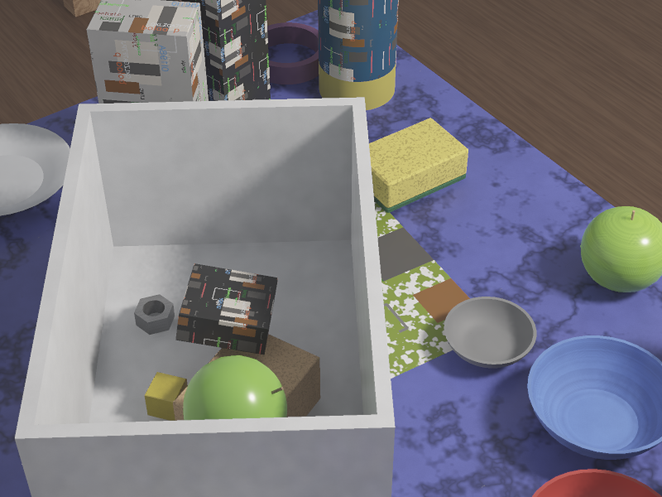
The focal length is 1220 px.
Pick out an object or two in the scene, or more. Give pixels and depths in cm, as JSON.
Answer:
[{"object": "sponge", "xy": [414, 164], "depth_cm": 124.9}, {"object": "box", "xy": [227, 309], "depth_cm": 102.7}]

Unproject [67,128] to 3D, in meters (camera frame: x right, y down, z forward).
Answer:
(-0.294, -0.133, 1.359)

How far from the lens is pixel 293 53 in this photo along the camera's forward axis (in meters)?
1.47

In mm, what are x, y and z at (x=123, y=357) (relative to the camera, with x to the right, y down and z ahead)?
(-188, 99, 1108)

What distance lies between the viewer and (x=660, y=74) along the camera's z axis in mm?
2481

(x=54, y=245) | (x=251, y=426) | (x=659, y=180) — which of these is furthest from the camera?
(x=659, y=180)

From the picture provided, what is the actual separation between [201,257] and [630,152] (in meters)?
1.31

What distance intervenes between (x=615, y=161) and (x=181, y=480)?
1580 mm

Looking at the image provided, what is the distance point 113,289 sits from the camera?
3.843 feet

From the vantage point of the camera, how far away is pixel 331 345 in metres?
1.12

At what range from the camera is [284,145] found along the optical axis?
113.5cm

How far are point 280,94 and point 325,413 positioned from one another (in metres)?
0.47

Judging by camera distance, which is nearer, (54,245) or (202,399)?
(202,399)

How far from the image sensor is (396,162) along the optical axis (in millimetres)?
1251

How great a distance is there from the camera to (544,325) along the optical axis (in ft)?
3.74

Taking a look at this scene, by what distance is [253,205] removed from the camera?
1.19 meters

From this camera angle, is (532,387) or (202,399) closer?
(202,399)

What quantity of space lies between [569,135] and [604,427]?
1.36 metres
